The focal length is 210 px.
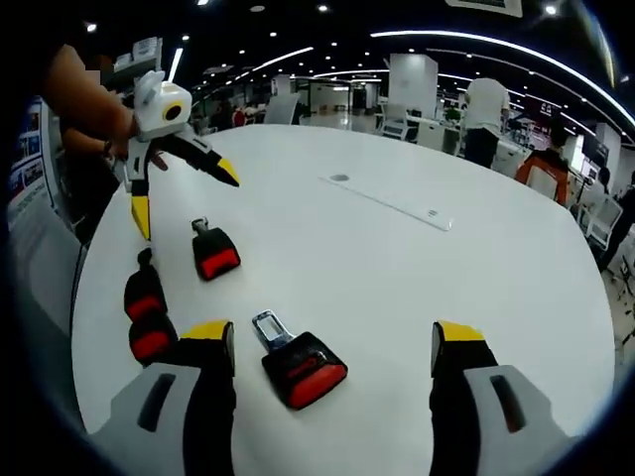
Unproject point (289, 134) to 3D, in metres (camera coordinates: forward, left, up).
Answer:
(1.017, 0.186, 0.523)

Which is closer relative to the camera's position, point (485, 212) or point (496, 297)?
point (496, 297)

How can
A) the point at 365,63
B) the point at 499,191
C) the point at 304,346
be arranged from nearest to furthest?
1. the point at 304,346
2. the point at 499,191
3. the point at 365,63

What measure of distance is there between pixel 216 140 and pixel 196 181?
0.766 metres

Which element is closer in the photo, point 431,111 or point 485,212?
point 485,212

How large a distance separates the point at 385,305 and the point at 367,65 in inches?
279.24

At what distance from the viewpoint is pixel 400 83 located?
393.7 centimetres

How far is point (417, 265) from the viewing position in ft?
0.813

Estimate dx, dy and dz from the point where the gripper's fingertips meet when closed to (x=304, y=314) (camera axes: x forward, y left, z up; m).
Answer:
(0.067, 0.024, -0.018)

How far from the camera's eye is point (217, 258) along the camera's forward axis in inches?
8.62

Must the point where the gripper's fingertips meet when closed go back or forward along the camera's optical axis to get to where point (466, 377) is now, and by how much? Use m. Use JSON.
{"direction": "back", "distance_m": 0.081}

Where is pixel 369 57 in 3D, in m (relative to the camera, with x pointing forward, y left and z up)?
(4.411, -1.318, 5.135)

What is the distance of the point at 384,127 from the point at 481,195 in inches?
109.81

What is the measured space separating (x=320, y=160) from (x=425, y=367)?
58.9 centimetres

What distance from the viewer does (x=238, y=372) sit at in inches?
5.40

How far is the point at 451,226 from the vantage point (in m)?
0.325

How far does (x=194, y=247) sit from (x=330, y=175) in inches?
14.43

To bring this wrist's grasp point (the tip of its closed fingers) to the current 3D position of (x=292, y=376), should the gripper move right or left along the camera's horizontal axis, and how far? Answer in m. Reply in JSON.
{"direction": "left", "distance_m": 0.026}

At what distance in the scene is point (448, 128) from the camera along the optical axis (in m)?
2.499

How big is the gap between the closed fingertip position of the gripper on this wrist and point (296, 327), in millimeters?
67

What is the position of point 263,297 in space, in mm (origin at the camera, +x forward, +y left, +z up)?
(208, 64, -69)

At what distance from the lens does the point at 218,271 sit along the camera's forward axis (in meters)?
0.222

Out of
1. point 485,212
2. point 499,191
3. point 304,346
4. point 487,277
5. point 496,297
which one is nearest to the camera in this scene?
point 304,346

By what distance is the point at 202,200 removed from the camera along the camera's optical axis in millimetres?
408

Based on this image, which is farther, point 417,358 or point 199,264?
point 199,264

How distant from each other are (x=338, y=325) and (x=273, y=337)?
61mm

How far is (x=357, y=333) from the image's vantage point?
174 mm
